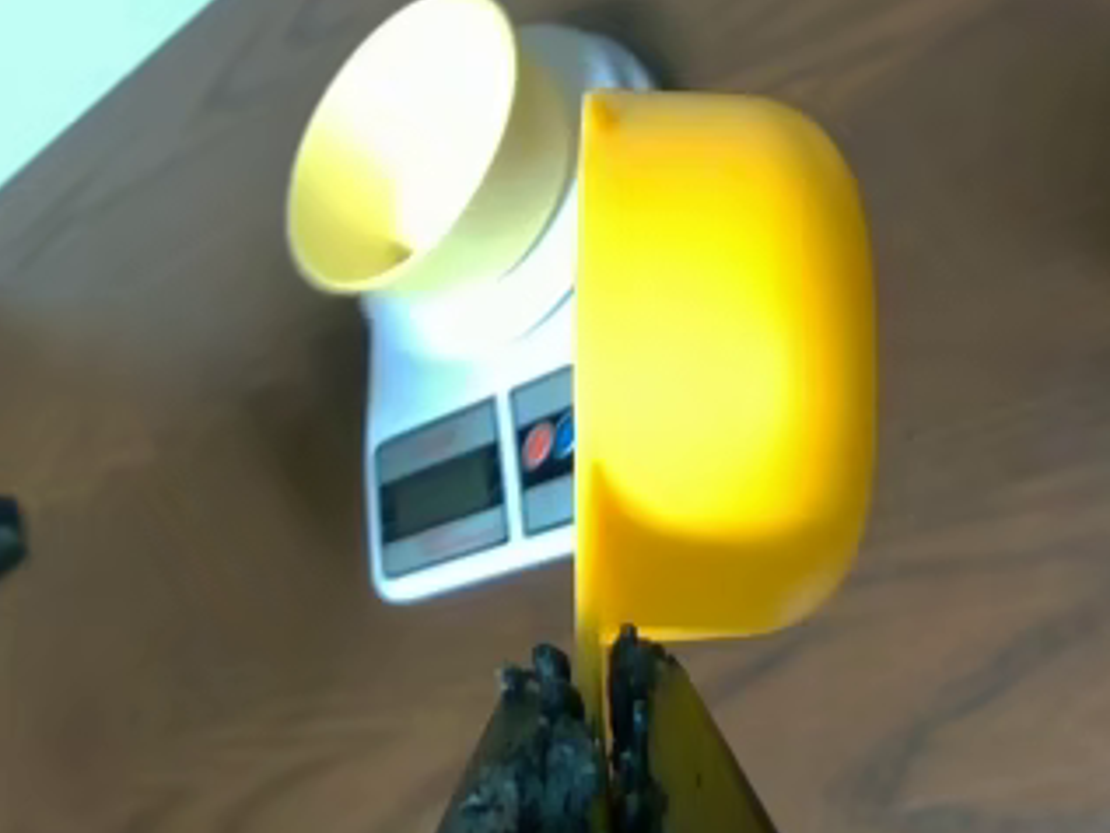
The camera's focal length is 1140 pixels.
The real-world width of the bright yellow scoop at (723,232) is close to 1.1 in.
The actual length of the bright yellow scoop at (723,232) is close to 2.1 in.
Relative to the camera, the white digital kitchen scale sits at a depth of 16.7 in.
